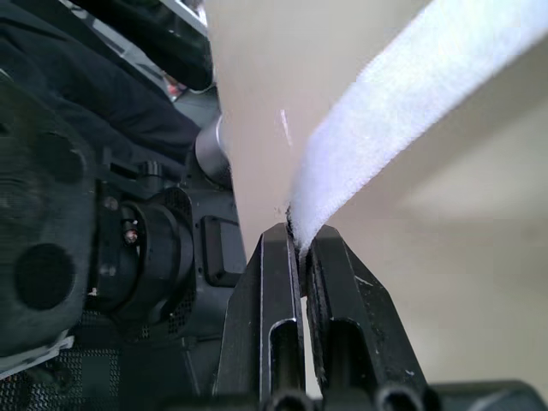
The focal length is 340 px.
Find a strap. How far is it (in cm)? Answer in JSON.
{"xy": [402, 110], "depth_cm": 7.0}
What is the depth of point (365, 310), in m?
0.065
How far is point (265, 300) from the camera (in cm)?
6.6
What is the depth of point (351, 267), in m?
0.074
